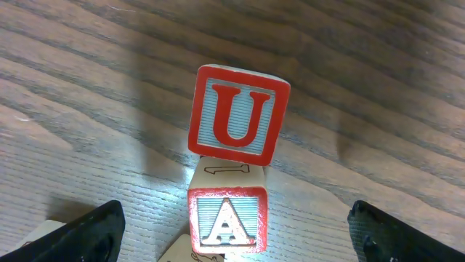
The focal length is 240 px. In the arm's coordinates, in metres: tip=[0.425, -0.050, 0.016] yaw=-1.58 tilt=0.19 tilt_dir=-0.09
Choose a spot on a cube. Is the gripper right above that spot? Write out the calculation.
Cube: pixel (227, 220)
Going straight down, the gripper lands at: (232, 214)
Error right in the image ≈ -0.002 m
Error up in the image ≈ 0.002 m
Image right, in the arm's axes = (cos(yaw), sin(yaw)) = (cos(-1.58), sin(-1.58)) = (-0.009, -1.000)
Image up, in the arm's axes = (-sin(yaw), cos(yaw)) = (1.000, -0.009)
Move = error right × image right + error up × image up = -0.002 × (-0.009, -1.000) + 0.002 × (1.000, -0.009) = (0.002, 0.002) m
New position = tip + move = (0.425, -0.050) + (0.002, 0.002) = (0.427, -0.048) m
Length of the move = √(0.002² + 0.002²) = 0.003 m
Lined up (within 0.02 m)? 0.003 < 0.02, so yes
